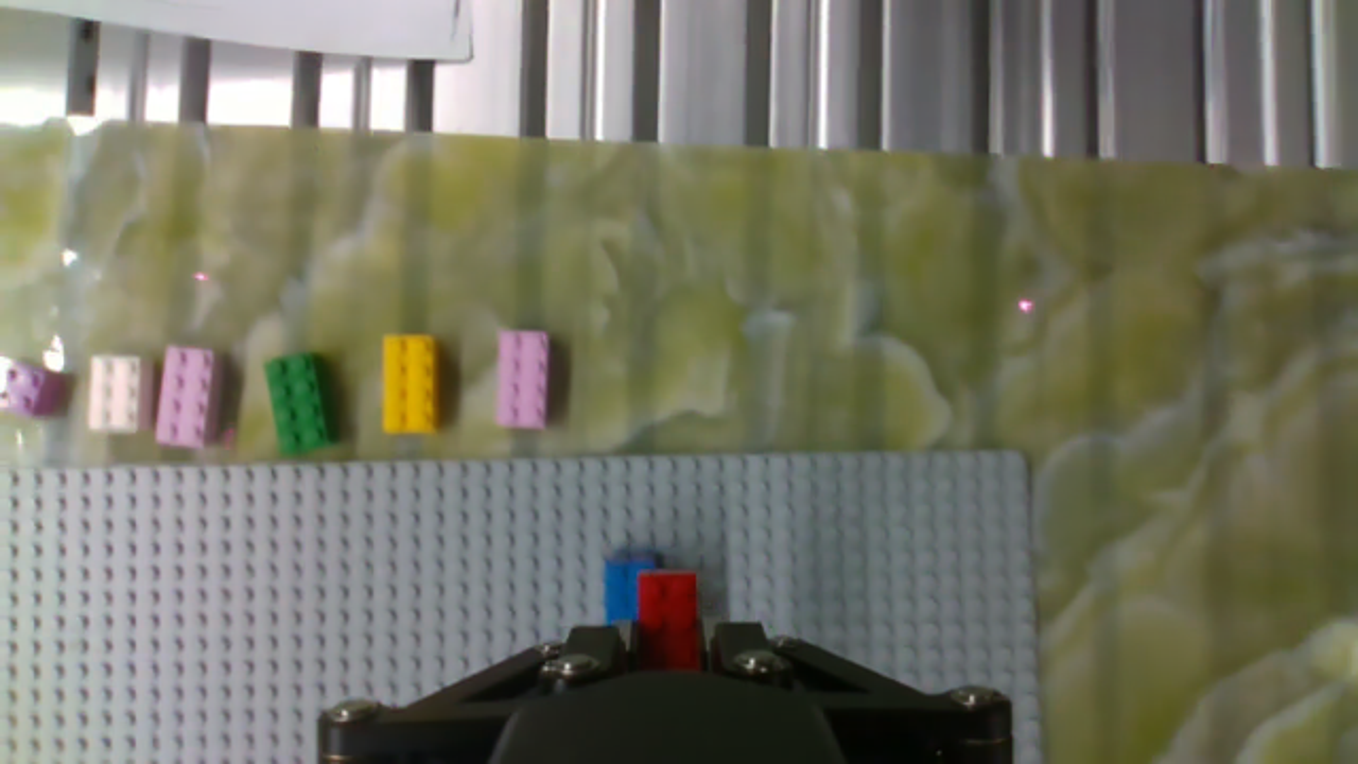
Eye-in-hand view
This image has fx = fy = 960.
> Looking at this picture, how long is the green brick seen at (293,374)?
Around 1.2 inches.
> Would you mind estimating how wide the green brick seen at (293,374) is?
Around 0.7 inches.
